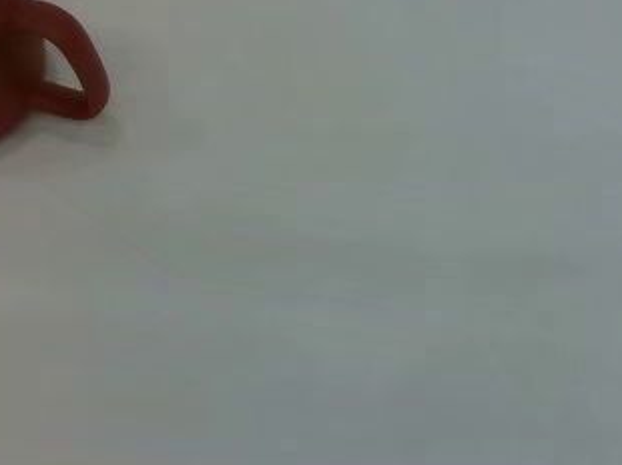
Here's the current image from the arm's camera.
From the viewpoint of this photo, the surface at (x=372, y=27) is 0.608 m away.
In the real scene, the surface at (x=542, y=431) and the surface at (x=410, y=165) are separated by 0.143 m, point to point.
The surface at (x=542, y=431) has a depth from the camera of 0.491 m.
